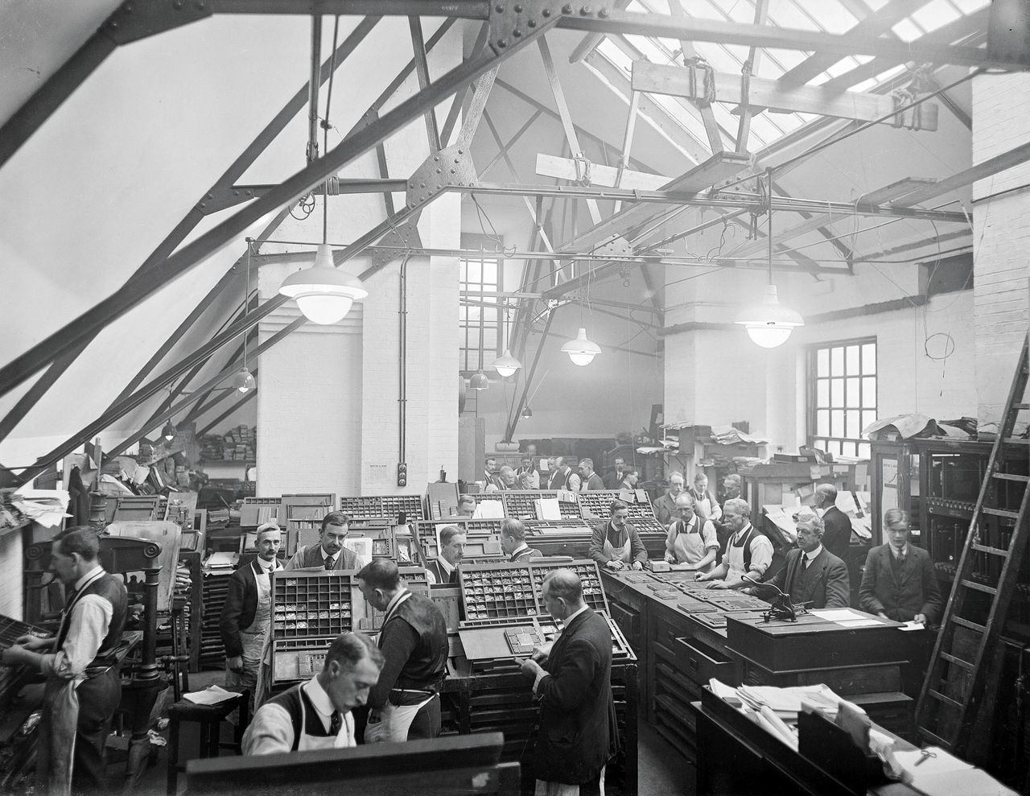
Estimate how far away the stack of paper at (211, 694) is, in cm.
481.2
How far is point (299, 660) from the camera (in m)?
4.395
